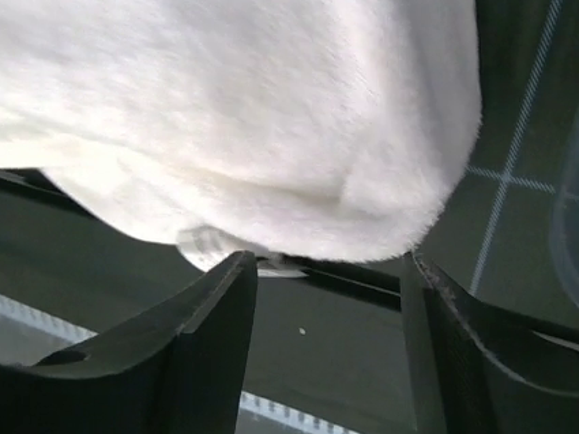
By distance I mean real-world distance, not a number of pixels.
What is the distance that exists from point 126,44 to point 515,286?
0.671ft

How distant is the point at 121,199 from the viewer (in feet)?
1.040

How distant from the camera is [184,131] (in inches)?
8.11

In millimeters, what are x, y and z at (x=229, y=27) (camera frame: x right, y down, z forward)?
(-21, -68, 192)

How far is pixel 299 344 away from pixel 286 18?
21.1cm

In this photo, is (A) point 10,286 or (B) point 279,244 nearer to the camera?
(B) point 279,244

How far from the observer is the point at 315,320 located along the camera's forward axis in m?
0.321

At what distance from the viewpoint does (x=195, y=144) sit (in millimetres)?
210

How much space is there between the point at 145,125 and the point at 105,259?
199 millimetres

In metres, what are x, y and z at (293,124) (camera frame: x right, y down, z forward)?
(0.002, -0.036, 0.206)

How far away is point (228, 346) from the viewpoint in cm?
11.6

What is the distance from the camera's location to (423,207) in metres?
0.208

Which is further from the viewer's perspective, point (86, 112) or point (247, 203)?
point (247, 203)

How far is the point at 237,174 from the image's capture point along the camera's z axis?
0.719ft

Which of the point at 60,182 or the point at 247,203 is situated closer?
the point at 247,203

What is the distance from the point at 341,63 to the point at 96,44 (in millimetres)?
90

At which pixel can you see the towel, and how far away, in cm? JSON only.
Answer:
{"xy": [170, 49], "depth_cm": 19.5}

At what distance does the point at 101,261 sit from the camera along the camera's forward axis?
0.383 m
